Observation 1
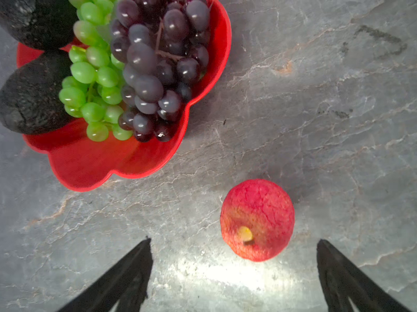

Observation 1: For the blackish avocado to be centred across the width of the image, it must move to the right.
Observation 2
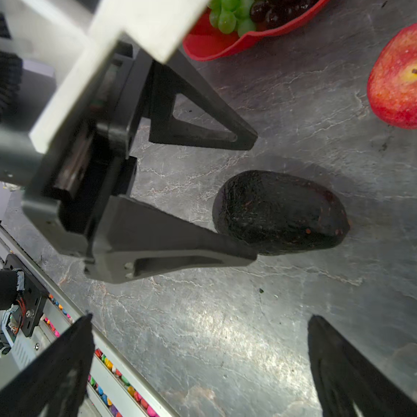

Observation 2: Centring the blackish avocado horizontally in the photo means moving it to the left.
